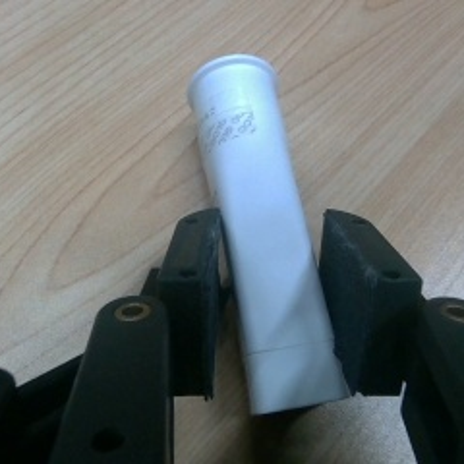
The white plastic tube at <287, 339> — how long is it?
7.7 cm, roughly.
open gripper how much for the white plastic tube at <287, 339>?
1.7 cm wide.
